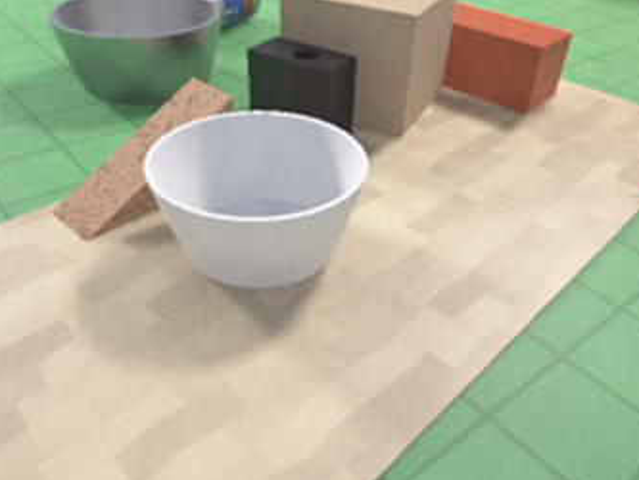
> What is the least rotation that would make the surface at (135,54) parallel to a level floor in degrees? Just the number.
80
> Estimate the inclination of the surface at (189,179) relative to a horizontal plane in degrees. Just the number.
73
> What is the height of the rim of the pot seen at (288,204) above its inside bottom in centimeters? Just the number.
5.1
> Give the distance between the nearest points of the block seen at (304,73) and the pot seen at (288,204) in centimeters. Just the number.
5.9
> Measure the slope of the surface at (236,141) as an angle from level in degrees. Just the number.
75
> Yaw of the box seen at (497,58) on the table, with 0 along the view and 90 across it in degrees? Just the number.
49
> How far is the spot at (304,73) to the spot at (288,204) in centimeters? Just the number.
10.0
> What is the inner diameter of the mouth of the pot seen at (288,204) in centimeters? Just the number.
11.1
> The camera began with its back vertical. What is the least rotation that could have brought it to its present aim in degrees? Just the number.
36
